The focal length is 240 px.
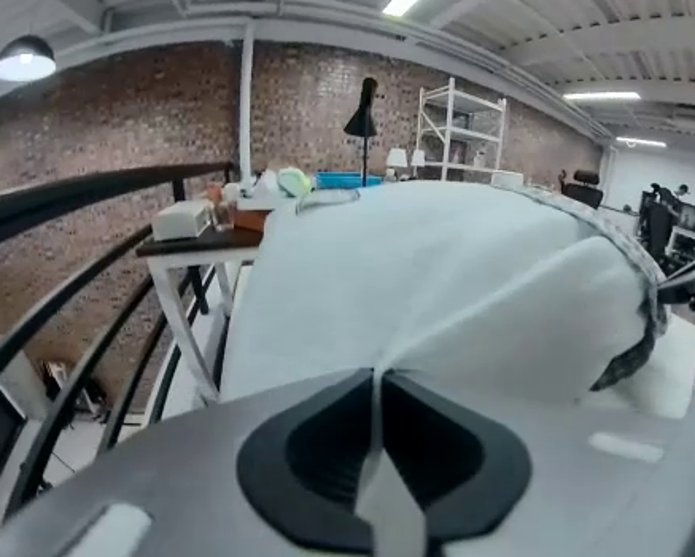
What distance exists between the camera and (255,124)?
7.454ft

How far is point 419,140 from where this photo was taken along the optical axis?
2723 mm

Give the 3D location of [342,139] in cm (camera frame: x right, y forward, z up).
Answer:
(-7.8, 258.5, 165.5)

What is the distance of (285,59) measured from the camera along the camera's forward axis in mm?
2018

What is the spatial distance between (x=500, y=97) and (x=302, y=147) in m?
3.264

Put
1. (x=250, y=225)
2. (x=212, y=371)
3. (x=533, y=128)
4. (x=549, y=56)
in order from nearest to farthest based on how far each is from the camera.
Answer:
1. (x=250, y=225)
2. (x=212, y=371)
3. (x=549, y=56)
4. (x=533, y=128)

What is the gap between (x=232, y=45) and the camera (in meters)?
1.795

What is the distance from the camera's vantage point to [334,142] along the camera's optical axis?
8.460 ft

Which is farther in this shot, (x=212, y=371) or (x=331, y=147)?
(x=331, y=147)

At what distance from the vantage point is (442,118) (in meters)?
2.716

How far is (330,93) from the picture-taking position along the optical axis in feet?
7.566

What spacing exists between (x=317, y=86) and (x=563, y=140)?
5094mm

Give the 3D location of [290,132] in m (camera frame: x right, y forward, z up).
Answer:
(-0.676, 2.410, 1.631)

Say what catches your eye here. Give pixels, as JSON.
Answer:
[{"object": "bare white pillow fabric", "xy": [441, 282]}]

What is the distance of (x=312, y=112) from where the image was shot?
7.753 ft

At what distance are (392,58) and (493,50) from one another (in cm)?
179.8

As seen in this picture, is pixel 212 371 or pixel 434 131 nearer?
pixel 212 371

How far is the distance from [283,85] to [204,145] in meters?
1.107
